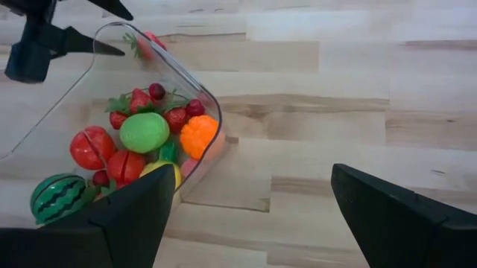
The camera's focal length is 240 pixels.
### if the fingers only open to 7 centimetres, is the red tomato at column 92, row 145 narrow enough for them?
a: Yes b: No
a

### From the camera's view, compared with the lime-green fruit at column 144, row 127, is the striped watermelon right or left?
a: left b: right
a

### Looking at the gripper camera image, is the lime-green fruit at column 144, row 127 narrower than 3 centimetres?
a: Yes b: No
b

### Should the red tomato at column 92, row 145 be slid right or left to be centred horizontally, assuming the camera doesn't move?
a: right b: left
a

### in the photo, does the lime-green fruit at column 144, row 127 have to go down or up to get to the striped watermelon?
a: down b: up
a

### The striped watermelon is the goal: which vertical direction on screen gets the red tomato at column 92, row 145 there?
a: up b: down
b

